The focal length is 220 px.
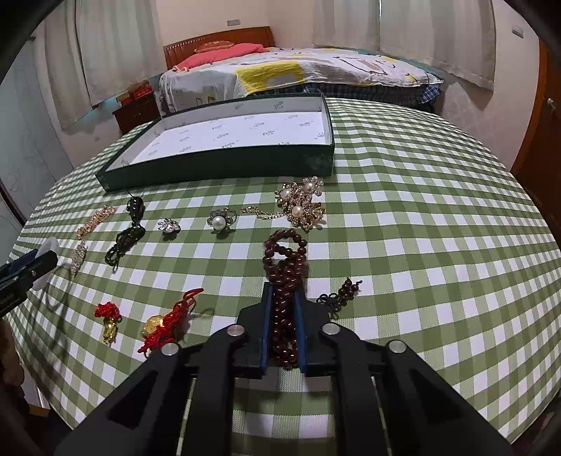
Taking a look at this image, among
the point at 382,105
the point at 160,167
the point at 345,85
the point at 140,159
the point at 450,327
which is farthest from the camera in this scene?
the point at 345,85

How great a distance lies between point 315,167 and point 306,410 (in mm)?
192

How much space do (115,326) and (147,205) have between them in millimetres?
139

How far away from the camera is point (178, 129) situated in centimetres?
35.2

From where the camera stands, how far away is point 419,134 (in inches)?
10.69

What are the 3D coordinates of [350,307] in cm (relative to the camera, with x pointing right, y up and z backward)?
(4.1, -4.4, -12.1)

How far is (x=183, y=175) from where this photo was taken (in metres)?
0.215

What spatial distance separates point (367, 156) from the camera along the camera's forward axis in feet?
0.735

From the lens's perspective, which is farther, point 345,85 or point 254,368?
point 345,85

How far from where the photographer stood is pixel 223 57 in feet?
4.741

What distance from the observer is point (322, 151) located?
0.586ft

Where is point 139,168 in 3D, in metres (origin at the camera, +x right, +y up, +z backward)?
(-0.172, 0.079, -0.207)

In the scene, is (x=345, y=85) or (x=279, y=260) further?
(x=345, y=85)

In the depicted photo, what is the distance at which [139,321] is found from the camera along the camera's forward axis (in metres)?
0.121

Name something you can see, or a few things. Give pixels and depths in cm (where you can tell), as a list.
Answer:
- dark red bead bracelet (286, 270)
- pearl ring (220, 221)
- green tray (217, 166): 20.4 cm
- pearl-and-gold brooch (301, 205): 16.5 cm

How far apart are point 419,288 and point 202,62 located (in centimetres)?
223.0

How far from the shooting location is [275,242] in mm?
146

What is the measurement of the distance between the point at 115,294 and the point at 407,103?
1.372 meters
